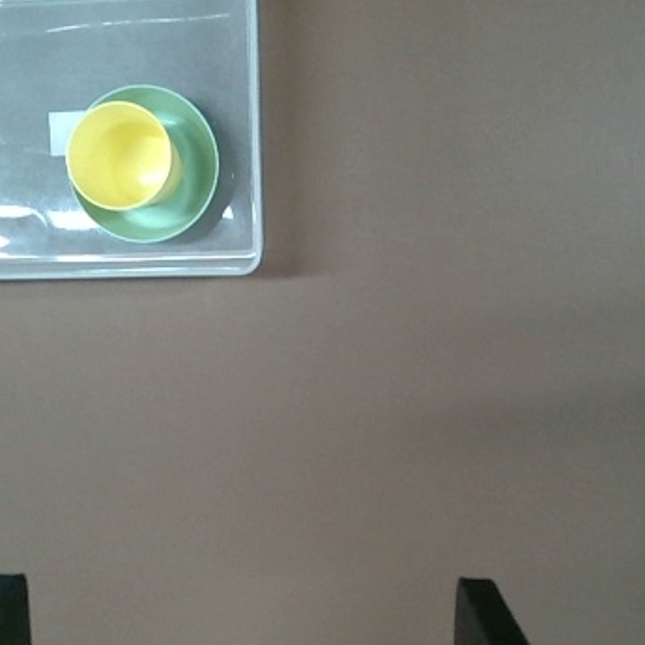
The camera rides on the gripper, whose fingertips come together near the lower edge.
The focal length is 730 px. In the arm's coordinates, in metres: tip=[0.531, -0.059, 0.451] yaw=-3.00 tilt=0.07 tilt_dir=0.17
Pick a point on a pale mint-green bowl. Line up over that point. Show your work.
Pale mint-green bowl: at (186, 200)
Going straight down, the gripper lands at: (315, 372)
Offset right in the picture ≈ -0.093 m
Offset up in the picture ≈ 0.140 m
Picture right, in the arm's axes = (cos(yaw), sin(yaw)) = (cos(-3.00), sin(-3.00)) = (-0.990, -0.141)
Picture up, in the arm's axes = (-sin(yaw), cos(yaw)) = (0.141, -0.990)
Move = offset right × picture right + offset up × picture up = -0.093 × (-0.990, -0.141) + 0.140 × (0.141, -0.990) = (0.112, -0.125) m
Goal = tip + move = (0.531, -0.059) + (0.112, -0.125) = (0.643, -0.184) m
Distance to move = √(0.112² + (-0.125)²) = 0.168 m
Lined up before moving (within 0.02 m)? 0.168 ≥ 0.02, so no
